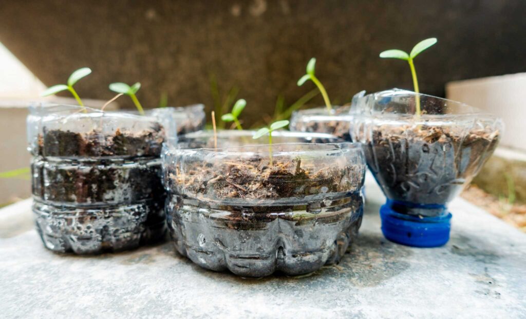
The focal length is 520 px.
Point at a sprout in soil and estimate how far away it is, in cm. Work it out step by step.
Location: (410, 61)
Edges: (413, 47), (416, 115)
Span in pixels = sqrt((416 - 413)**2 + (115 - 47)**2) = 68 px
Physical span ~ 2.9 cm
Depth = focal length * physical span / span in pixels = 520 * 2.9 / 68 = 22.2 cm
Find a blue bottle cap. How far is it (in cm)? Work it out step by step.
Location: (415, 228)
Edges: (381, 222), (448, 234)
Span in pixels = sqrt((448 - 381)**2 + (234 - 222)**2) = 68 px
Physical span ~ 3.1 cm
Depth = focal length * physical span / span in pixels = 520 * 3.1 / 68 = 23.7 cm
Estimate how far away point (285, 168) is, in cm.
19.5
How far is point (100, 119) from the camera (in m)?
0.221
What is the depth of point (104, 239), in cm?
22.6
